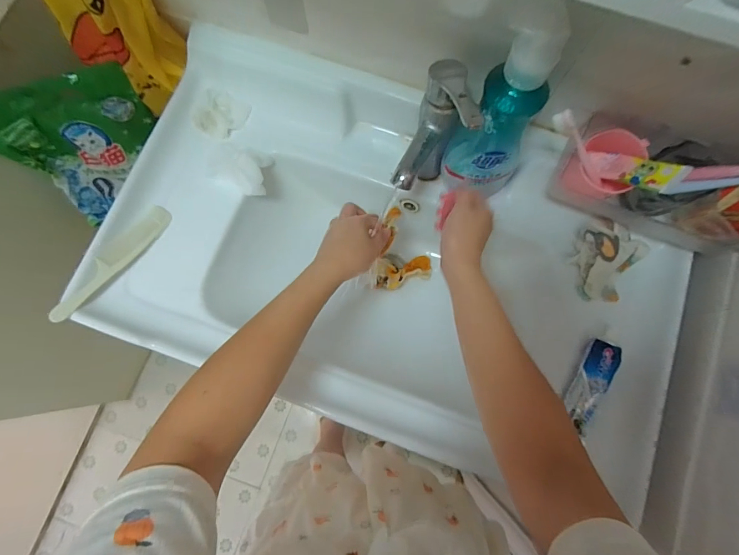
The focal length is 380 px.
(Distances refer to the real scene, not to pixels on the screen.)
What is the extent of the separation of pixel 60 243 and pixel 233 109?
1.745ft

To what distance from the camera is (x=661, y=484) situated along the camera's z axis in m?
0.476

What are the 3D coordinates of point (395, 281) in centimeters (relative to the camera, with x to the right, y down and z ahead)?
(4.7, 0.8, 69.7)

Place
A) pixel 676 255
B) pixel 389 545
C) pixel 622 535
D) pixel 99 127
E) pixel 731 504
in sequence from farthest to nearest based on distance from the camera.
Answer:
pixel 99 127 → pixel 676 255 → pixel 731 504 → pixel 389 545 → pixel 622 535

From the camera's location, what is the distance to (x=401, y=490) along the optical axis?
1.614 feet

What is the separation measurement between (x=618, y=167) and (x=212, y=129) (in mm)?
584

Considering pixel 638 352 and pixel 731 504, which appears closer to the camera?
pixel 731 504

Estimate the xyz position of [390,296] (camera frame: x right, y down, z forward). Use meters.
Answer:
(0.039, 0.035, 0.713)

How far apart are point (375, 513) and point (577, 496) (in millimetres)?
216

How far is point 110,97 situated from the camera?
2.154ft

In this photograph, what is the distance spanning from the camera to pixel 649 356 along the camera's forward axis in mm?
518

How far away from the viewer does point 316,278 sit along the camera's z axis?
406 mm

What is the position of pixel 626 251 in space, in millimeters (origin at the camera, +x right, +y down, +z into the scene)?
(351, -36, 524)

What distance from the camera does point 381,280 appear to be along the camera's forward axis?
692mm

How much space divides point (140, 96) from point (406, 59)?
46.2 cm

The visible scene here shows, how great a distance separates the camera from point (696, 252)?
21.00 inches

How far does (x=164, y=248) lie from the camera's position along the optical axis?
590 millimetres

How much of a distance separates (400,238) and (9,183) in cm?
74.6

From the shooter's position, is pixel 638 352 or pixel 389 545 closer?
pixel 389 545

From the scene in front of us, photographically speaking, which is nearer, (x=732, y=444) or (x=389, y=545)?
(x=389, y=545)

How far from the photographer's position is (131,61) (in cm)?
58.8

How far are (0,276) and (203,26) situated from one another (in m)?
0.625

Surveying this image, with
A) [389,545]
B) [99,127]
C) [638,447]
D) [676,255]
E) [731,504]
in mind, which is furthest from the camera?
[99,127]
